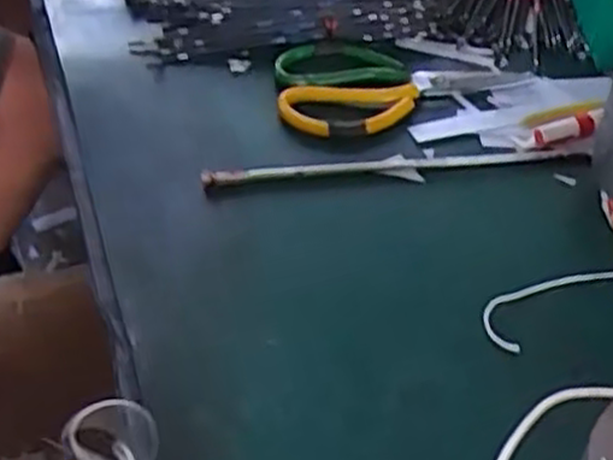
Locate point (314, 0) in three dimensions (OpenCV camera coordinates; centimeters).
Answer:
(0.7, -18.1, 66.3)

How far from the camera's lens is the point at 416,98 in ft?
1.991

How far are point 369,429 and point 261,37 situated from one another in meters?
0.348

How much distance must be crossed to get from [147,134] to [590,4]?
38.4cm

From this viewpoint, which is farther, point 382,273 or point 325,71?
point 325,71

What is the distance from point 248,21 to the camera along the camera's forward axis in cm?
65.5

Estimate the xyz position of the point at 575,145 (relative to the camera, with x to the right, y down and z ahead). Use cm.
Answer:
(18.8, -6.0, 57.6)

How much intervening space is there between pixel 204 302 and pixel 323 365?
7.7 centimetres

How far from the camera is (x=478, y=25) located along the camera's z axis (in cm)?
68.1

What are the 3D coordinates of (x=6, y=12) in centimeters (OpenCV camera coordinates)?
(-47.2, -34.4, 136.1)

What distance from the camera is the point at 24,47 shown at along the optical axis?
40.56 inches

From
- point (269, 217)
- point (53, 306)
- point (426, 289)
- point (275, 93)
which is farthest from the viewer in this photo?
point (53, 306)

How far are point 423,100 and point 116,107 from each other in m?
0.219

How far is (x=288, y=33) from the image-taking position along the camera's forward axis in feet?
2.137

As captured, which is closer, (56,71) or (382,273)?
(382,273)

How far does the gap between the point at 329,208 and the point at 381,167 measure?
5.3 cm

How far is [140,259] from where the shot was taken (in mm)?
494

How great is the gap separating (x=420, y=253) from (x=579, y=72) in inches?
10.07

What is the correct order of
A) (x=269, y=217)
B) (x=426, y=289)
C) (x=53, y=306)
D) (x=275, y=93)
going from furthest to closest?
(x=53, y=306)
(x=275, y=93)
(x=269, y=217)
(x=426, y=289)

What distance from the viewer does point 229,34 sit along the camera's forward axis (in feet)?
2.149

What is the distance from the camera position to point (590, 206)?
1.750 ft

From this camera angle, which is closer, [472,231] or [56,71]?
[472,231]

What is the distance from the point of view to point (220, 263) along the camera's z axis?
19.32 inches
